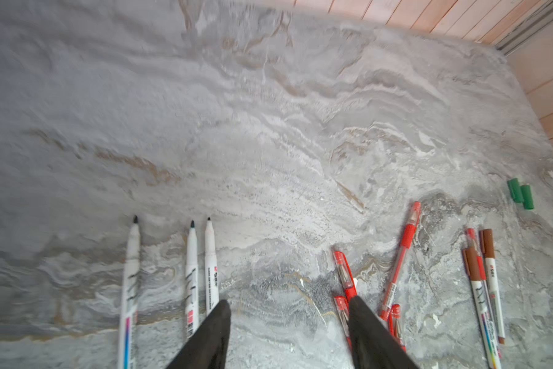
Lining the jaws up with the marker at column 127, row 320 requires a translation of 12 centimeters to the left and 6 centimeters down.
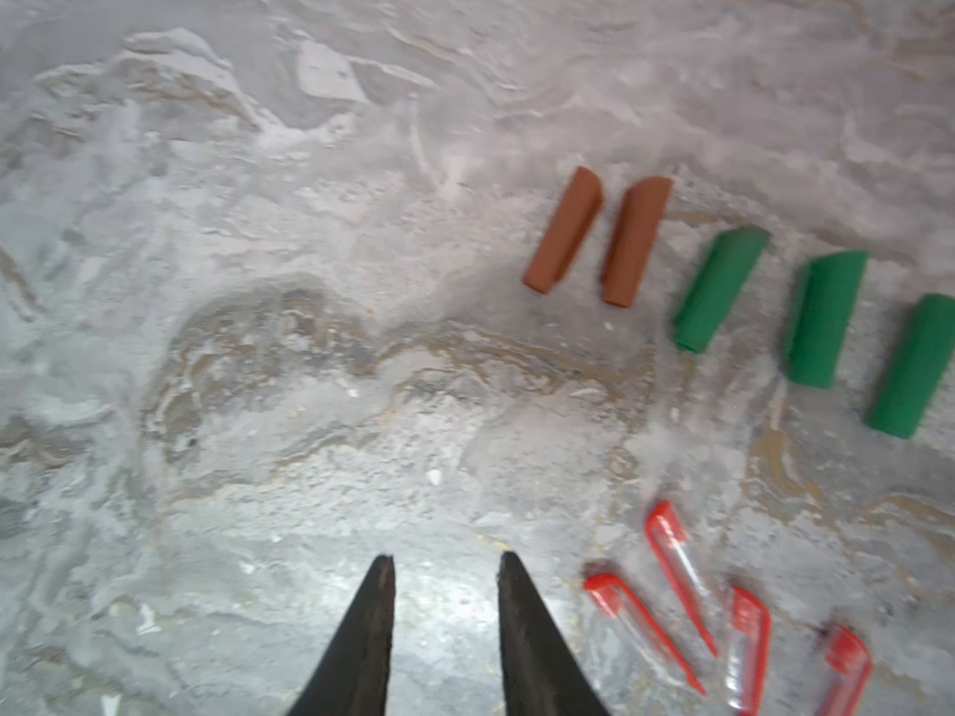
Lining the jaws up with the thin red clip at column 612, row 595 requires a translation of 6 centimeters to the right and 6 centimeters down.
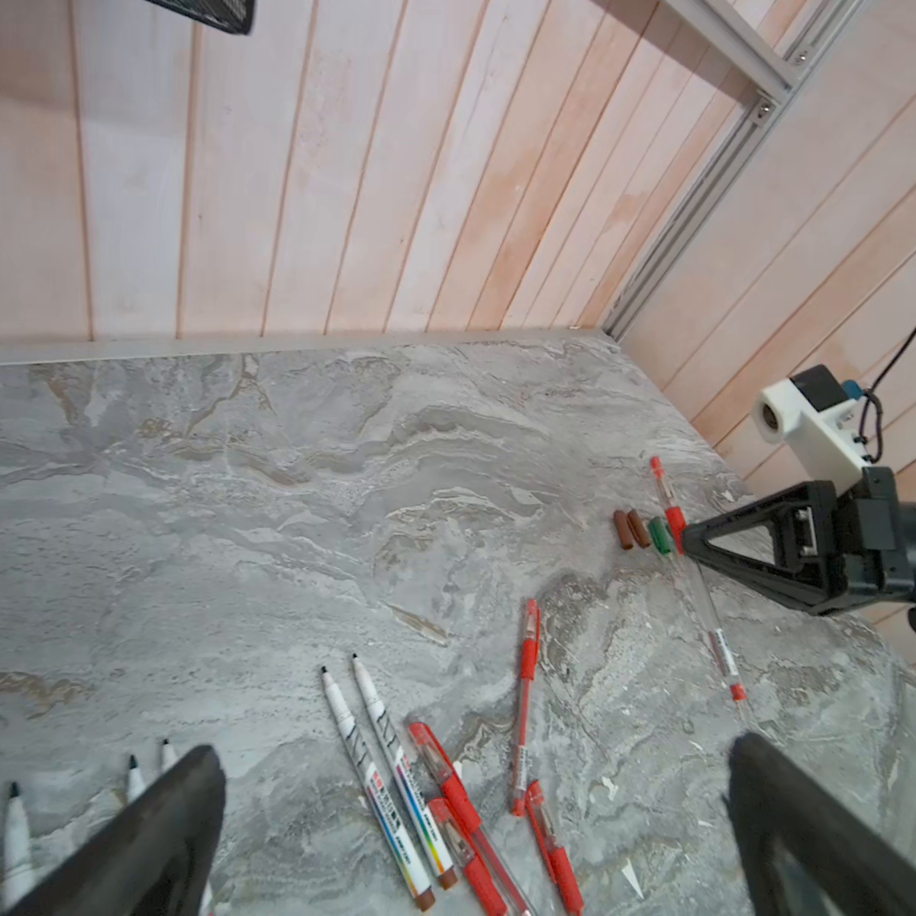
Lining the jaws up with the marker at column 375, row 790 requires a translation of 6 centimeters to the left and 19 centimeters down.
